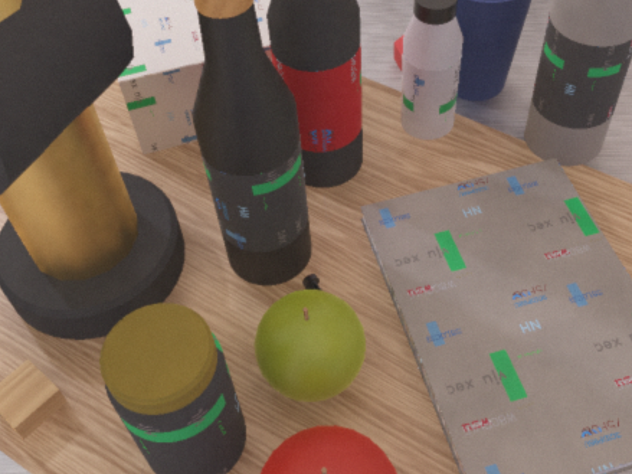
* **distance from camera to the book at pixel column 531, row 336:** 491 mm
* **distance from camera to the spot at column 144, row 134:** 608 mm
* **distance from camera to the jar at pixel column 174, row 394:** 374 mm
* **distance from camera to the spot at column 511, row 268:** 522 mm
